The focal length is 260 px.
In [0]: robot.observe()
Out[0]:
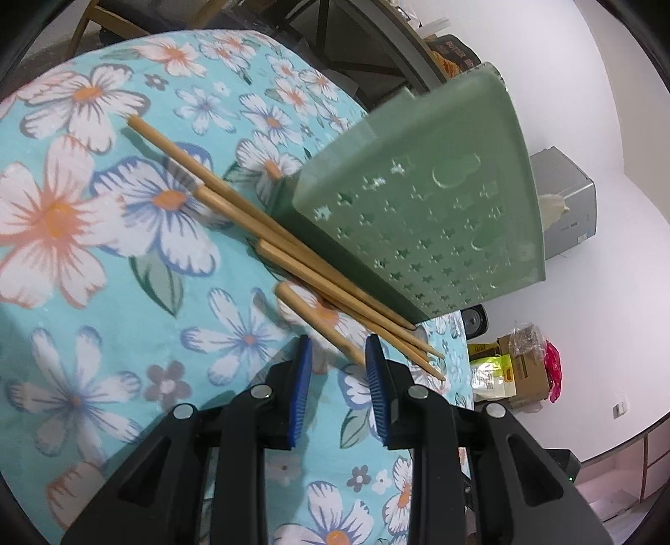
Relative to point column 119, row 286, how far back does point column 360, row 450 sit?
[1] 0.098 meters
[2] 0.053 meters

2

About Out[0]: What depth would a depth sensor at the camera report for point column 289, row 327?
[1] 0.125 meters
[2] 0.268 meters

1

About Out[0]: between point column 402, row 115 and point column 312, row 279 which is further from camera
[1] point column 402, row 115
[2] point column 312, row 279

2

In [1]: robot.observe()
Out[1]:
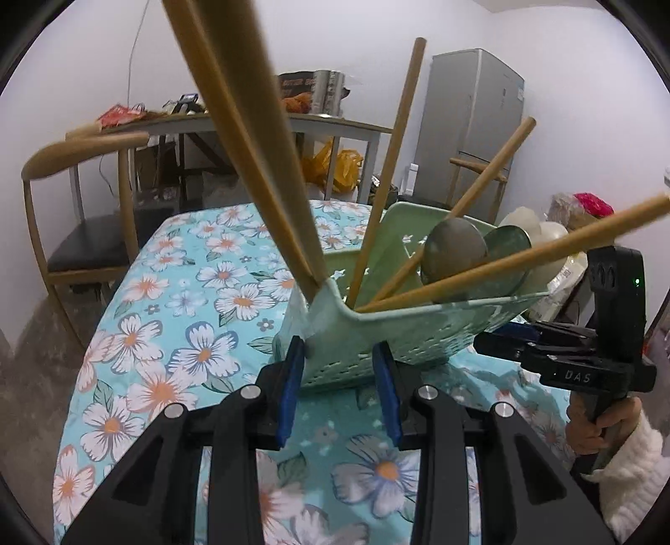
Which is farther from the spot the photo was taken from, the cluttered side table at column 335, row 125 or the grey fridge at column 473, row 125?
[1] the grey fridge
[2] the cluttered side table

1

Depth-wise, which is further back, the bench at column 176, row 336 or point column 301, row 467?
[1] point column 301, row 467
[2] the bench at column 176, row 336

2

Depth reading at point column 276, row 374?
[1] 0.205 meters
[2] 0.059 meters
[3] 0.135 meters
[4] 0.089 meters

4

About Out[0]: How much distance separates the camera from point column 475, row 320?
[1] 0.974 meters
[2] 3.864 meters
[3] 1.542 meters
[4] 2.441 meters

3

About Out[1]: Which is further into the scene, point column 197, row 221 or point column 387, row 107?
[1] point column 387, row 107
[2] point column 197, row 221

1

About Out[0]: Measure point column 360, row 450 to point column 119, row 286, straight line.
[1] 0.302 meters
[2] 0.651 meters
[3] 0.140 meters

3

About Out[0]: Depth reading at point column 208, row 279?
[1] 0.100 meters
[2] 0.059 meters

1

